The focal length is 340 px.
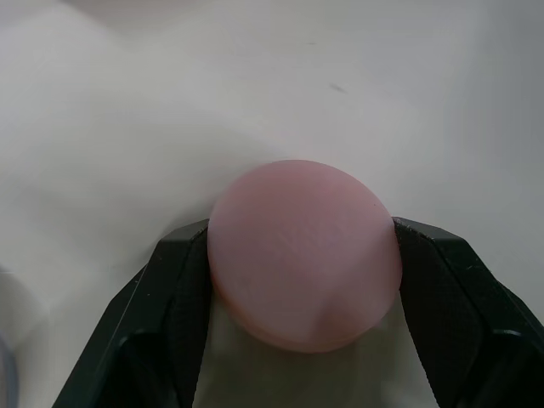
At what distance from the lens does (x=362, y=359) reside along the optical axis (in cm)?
9.0

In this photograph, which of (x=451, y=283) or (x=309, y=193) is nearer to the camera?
(x=451, y=283)

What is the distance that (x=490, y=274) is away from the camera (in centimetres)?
6.5

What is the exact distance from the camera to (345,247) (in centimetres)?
8.3

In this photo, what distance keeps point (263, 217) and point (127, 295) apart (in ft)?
0.117

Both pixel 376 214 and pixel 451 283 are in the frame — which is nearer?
pixel 451 283

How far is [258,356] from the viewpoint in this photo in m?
0.088

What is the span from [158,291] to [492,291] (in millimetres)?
63

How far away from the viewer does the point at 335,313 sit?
0.076m

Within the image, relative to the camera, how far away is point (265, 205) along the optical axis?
8.6cm

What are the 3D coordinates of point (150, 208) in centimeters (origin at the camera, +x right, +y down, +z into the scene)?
(-3.8, 0.2, 10.4)

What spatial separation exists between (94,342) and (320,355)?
5.6 cm

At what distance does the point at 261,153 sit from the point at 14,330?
0.088 metres

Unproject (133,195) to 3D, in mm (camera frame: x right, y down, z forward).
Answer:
(-43, -2, 104)

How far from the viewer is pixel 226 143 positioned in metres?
0.117

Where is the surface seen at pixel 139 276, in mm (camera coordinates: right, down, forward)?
(-27, 16, 69)

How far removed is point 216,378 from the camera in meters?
0.084

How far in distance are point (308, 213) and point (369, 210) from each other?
1.8cm

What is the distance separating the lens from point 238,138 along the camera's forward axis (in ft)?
0.392
